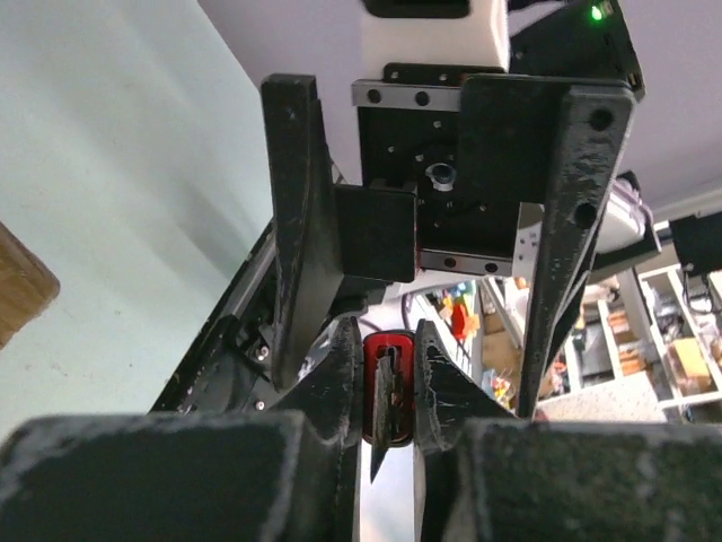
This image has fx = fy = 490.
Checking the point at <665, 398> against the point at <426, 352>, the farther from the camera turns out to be the point at <665, 398>.
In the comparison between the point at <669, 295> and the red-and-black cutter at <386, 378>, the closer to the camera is the red-and-black cutter at <386, 378>.
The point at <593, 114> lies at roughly 6.3 in from the camera.
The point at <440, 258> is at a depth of 9.3 in.
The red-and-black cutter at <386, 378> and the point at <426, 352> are 0.5 in apart.
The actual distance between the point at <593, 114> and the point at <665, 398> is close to 159.9 in.
